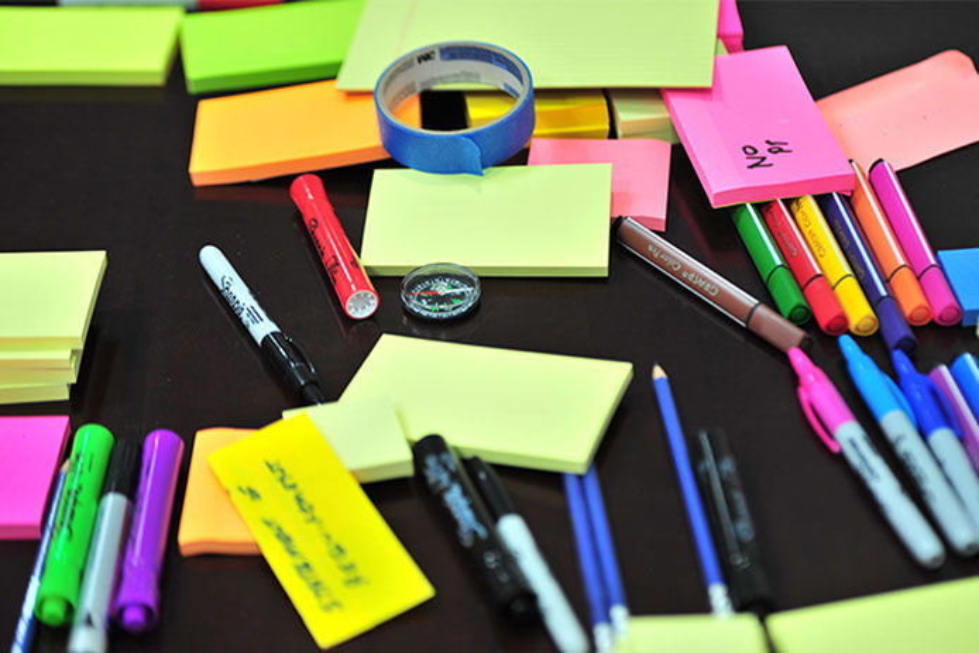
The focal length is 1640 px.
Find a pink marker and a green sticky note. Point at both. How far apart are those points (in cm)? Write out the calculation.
Pink marker: pixel (862, 460), depth ≈ 71.3 cm
Green sticky note: pixel (495, 399), depth ≈ 74.9 cm
Difference across the image ≈ 16.2 cm
Depth difference = 74.9 − 71.3 = 3.6 cm
Distance = √(difference across the image² + depth difference²) = √(16.2² + 3.6²) = 16.6 cm
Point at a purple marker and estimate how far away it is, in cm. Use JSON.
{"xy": [148, 533], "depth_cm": 70.7}
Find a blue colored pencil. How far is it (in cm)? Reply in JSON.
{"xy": [693, 498], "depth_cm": 70.6}
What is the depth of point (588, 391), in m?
0.748
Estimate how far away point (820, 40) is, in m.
1.008
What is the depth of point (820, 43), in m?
1.005
